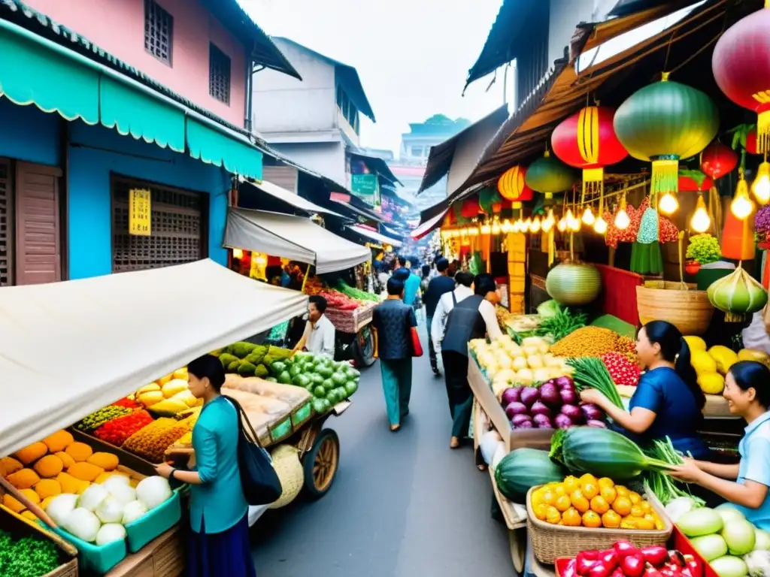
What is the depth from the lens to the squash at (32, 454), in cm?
335.7
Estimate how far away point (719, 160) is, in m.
3.771
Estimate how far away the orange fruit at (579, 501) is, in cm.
294.7
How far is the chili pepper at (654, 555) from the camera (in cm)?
243.8
